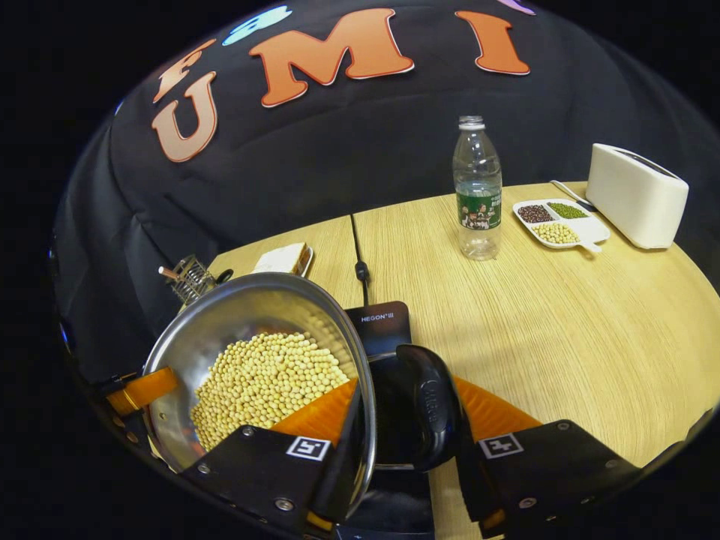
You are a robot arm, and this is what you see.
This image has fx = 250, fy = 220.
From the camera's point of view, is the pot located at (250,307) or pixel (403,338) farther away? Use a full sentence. As for pixel (403,338) and the pot located at (250,307), the farther away is the pot located at (250,307).
